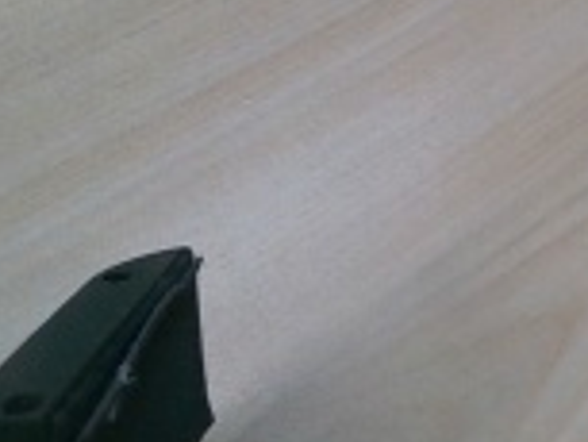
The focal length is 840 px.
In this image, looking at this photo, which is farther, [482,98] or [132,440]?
[482,98]

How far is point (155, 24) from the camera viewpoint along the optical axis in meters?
0.166

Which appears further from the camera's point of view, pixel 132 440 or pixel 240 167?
pixel 240 167

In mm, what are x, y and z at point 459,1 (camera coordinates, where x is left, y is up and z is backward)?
(-36, 47, -179)

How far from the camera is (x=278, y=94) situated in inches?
6.39

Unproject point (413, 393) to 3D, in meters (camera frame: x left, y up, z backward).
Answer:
(-0.020, -0.029, -0.137)

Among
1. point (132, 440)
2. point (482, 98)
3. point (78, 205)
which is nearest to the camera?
point (132, 440)

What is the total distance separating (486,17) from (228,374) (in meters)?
0.096

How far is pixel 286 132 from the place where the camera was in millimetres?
158

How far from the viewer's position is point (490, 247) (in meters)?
0.152

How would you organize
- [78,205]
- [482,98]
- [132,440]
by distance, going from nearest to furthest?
[132,440], [78,205], [482,98]

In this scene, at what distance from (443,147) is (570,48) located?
0.042 m

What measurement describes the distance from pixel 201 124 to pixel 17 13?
40mm

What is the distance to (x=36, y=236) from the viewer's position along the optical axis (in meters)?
0.144

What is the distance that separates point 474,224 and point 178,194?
0.177ft

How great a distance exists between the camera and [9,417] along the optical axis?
68 millimetres

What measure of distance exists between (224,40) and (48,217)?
49mm

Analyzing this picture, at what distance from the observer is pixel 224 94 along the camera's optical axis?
161 millimetres

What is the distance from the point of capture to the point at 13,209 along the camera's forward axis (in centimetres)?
14.5

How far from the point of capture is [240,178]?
0.502ft

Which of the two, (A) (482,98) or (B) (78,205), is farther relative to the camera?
(A) (482,98)

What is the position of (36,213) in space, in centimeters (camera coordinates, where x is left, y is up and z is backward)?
(4.2, 0.1, -14.6)

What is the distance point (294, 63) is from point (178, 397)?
9.0 cm
